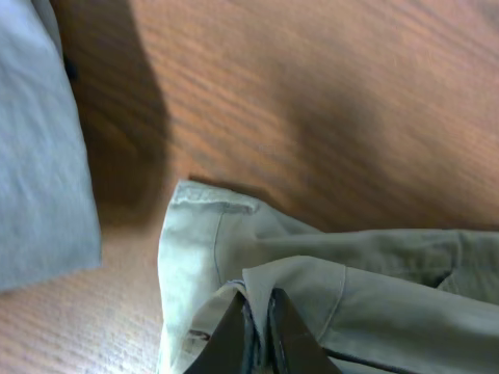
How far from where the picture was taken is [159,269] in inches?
7.95

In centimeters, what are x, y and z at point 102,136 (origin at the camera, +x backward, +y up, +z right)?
(-22.3, 3.3, -9.6)

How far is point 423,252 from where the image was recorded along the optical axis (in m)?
0.217

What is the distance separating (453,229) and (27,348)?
0.898 feet

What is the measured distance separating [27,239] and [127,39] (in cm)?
16.7

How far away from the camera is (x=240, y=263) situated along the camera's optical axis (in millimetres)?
201

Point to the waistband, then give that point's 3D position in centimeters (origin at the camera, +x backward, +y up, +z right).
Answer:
(208, 197), at (-21.5, -0.7, -2.6)

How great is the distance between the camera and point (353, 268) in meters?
0.201

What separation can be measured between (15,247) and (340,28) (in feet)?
0.841

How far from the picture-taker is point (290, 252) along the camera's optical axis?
207mm

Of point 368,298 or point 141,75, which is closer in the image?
point 368,298

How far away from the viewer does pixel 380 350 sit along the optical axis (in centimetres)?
19.1

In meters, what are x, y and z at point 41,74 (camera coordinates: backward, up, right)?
(-0.138, 0.046, -0.084)

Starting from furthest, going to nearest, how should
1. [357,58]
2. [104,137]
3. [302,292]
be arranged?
[357,58], [104,137], [302,292]

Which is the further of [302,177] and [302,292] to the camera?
[302,177]

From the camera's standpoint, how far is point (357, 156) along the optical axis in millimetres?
237

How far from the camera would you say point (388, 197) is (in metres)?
0.232

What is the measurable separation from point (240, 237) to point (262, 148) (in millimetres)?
64
